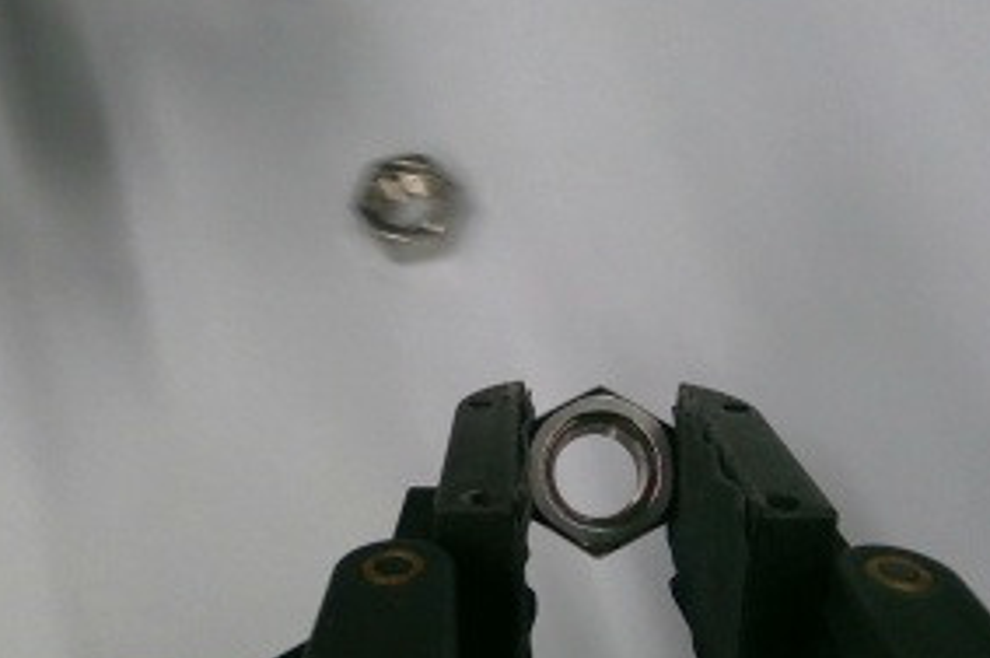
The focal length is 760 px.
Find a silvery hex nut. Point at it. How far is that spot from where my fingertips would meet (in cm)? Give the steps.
Where the fingertips would meet: pixel (583, 432), depth ~ 11.2 cm
Silvery hex nut: pixel (407, 190), depth ~ 17.9 cm
Forward = object depth - fingertip depth = 17.9 - 11.2 = 6.7 cm
Right of the fingertips ~ -3.6 cm
Down from the fingertips ~ -5.3 cm
Total distance = sqrt(forward**2 + right**2 + down**2) = sqrt(6.7**2 + (-3.6)**2 + (-5.3)**2) = 9.3 cm
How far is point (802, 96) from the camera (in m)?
0.18
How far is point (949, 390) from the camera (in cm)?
16.3
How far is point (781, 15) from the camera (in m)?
0.19
